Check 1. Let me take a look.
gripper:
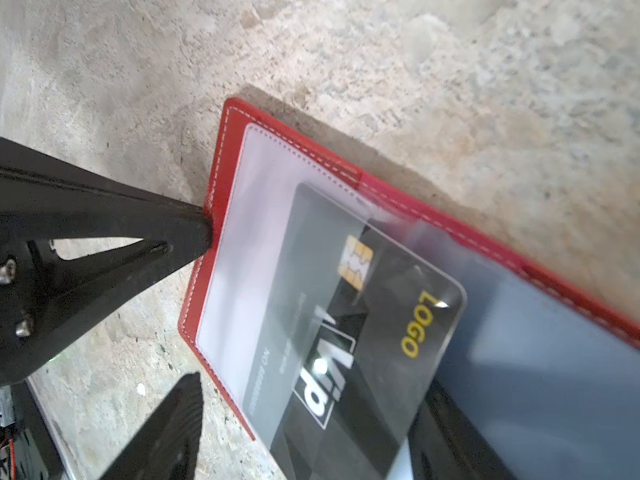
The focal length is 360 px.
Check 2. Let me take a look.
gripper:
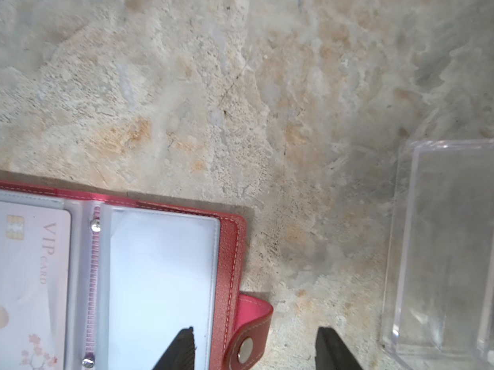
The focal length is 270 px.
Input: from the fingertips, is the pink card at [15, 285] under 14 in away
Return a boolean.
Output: True
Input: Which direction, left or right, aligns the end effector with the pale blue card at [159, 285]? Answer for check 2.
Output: Left.
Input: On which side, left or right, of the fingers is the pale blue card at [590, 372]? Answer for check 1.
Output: Right.
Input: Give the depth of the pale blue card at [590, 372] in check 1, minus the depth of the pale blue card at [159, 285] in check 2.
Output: -2.8 in.
